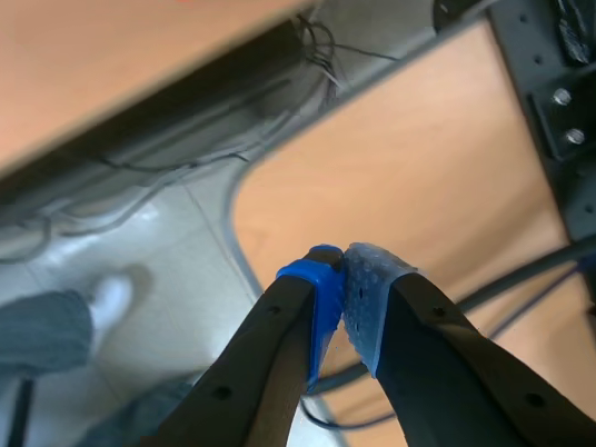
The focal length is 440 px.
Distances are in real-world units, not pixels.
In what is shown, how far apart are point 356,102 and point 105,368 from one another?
3.473ft

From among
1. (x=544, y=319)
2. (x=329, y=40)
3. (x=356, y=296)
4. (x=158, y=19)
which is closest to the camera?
(x=356, y=296)

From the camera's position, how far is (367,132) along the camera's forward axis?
327mm

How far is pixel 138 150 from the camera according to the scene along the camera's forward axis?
51.8 cm

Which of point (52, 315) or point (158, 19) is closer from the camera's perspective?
point (158, 19)

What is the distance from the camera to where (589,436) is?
0.058m

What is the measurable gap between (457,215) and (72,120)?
0.993 ft

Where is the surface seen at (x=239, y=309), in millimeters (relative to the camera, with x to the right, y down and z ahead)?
(-146, 217, 1087)

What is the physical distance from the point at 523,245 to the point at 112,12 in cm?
35.4

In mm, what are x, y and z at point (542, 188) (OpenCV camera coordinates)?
(190, -27, 337)

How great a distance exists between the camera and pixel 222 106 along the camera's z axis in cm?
51.3

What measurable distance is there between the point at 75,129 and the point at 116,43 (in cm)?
7.3

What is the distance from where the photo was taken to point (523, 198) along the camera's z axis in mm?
338

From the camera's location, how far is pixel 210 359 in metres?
1.107

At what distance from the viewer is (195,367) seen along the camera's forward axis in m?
1.110

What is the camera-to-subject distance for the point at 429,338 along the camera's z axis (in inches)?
3.33

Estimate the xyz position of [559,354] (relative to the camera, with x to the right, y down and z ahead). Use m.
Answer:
(0.223, 0.111, 0.360)

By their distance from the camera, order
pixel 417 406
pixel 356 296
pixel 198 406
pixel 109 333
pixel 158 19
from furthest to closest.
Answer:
pixel 109 333 → pixel 158 19 → pixel 356 296 → pixel 417 406 → pixel 198 406

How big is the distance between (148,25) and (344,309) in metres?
0.282

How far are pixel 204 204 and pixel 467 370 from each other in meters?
1.011

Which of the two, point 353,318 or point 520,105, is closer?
point 353,318

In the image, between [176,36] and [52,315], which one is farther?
[52,315]

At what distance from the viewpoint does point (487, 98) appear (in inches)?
12.82
